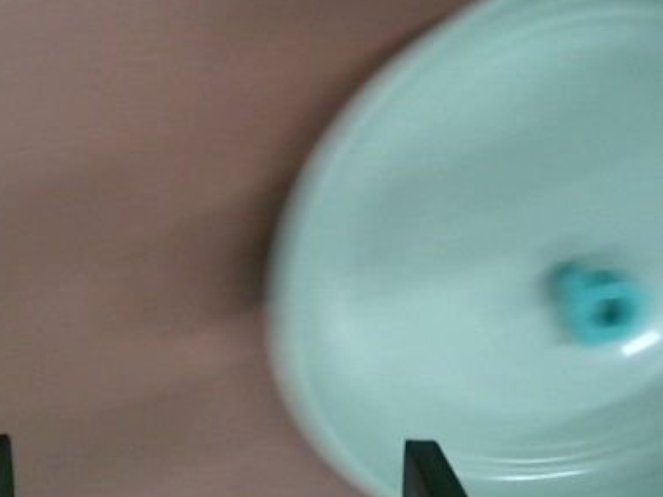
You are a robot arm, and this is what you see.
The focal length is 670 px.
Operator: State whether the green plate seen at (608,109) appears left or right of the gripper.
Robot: Right
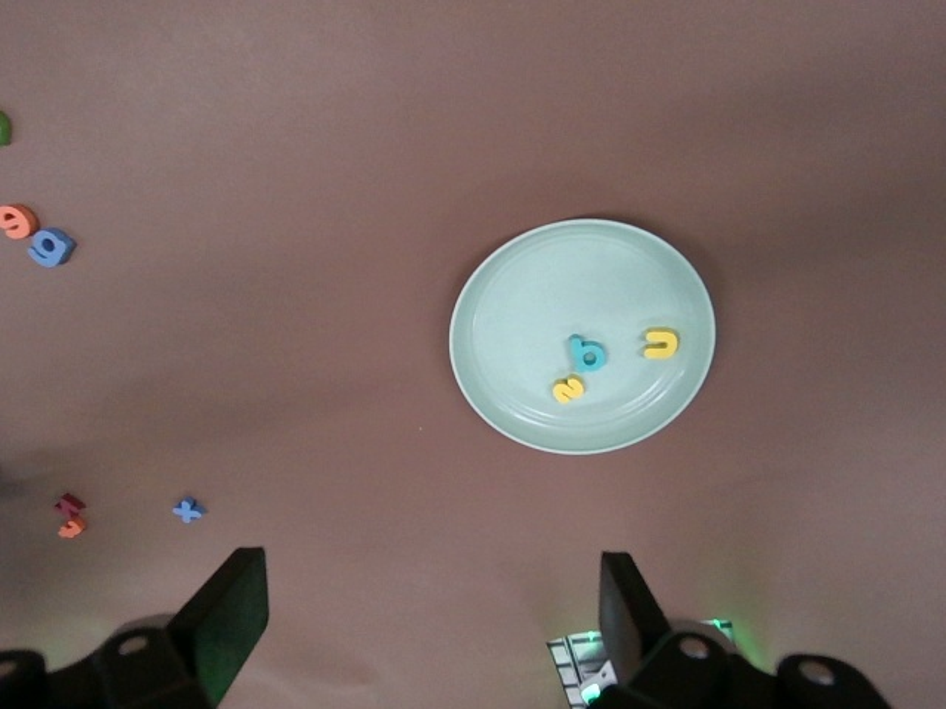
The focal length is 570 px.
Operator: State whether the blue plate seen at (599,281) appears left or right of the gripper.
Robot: Right
